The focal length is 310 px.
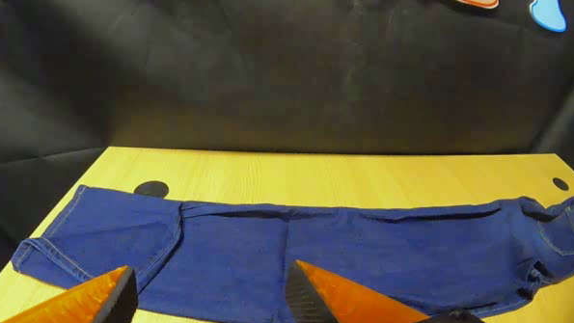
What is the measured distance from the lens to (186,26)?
1.295 ft

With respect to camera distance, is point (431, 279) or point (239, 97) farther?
point (239, 97)

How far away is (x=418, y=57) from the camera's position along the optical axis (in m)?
0.453

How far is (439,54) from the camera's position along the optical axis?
451mm

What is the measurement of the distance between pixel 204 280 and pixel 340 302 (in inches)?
9.31

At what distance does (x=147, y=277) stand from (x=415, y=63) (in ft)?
1.697

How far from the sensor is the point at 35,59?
1.227ft

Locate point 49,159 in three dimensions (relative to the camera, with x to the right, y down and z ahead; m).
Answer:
(-0.465, 0.002, 0.481)

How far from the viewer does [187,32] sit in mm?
400

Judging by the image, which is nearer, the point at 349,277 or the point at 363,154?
the point at 349,277

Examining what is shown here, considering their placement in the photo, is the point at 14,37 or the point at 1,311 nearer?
the point at 1,311

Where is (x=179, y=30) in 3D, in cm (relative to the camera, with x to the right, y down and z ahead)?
(-14.9, -22.1, 39.7)

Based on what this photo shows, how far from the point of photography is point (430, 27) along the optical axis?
1.386 feet

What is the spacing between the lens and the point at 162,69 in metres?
0.430

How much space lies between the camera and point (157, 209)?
0.391m

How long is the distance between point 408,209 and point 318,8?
35.1 centimetres

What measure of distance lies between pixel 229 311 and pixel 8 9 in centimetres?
62.8

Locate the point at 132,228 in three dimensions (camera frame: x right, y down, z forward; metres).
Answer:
(-0.194, 0.103, 0.354)

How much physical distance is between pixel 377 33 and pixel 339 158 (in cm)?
25.5

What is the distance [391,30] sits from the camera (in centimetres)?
42.4

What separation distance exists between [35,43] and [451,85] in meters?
0.734
